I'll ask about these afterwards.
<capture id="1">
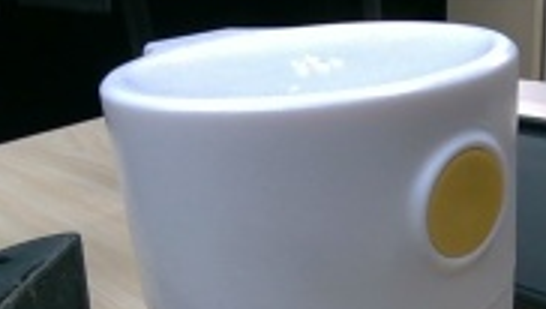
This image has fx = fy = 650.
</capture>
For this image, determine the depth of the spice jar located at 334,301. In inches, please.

3.1 in

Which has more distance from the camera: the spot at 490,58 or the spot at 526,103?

the spot at 526,103

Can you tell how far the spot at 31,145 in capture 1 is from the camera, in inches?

23.5 in

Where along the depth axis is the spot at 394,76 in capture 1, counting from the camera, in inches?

3.2 in

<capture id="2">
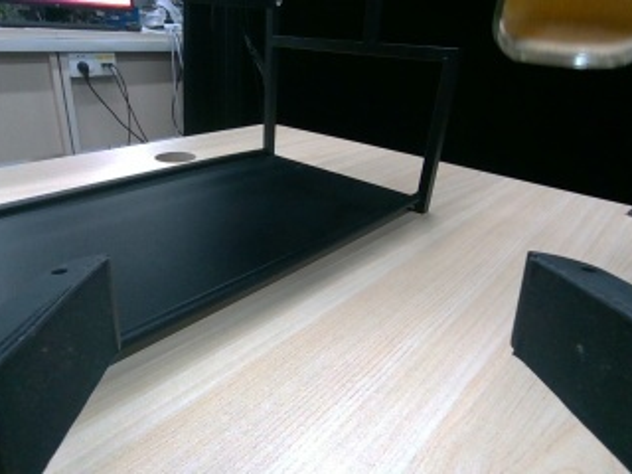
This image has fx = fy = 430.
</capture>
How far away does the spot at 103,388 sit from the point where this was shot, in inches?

7.6 in

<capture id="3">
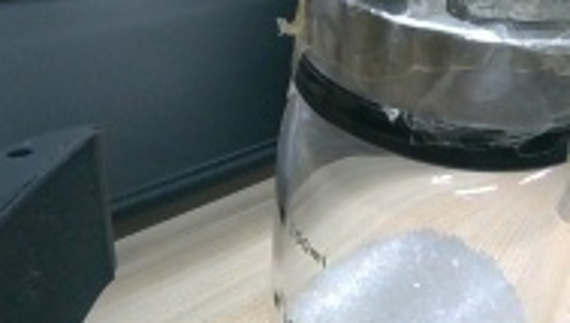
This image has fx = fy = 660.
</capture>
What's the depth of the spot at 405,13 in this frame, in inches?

3.7 in

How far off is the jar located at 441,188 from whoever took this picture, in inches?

4.0 in

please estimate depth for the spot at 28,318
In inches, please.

3.0 in

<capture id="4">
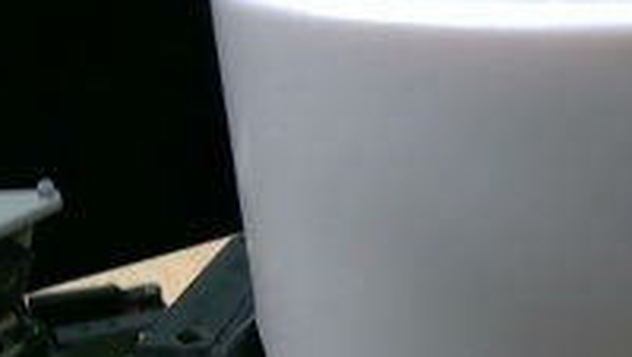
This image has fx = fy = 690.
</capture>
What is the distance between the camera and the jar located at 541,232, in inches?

1.8 in

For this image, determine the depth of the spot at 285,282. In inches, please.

2.5 in

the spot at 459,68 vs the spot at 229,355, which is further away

the spot at 229,355

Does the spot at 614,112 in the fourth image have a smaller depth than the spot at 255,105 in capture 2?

yes

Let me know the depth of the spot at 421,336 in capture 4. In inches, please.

2.1 in

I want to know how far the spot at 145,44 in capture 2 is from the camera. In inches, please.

63.7 in

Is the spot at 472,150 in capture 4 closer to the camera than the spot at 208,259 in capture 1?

yes

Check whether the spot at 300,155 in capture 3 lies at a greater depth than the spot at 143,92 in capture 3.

no

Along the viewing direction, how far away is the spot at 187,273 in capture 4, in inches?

22.7 in

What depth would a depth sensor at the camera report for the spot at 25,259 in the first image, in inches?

3.4 in

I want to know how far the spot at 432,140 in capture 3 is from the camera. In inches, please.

3.9 in

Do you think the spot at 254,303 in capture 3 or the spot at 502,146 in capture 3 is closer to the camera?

the spot at 502,146 in capture 3

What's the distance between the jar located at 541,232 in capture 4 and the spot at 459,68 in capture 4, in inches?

0.5 in

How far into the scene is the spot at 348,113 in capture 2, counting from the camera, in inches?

47.4 in

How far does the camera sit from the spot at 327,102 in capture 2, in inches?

49.0 in

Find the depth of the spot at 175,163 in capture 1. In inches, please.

3.1 in

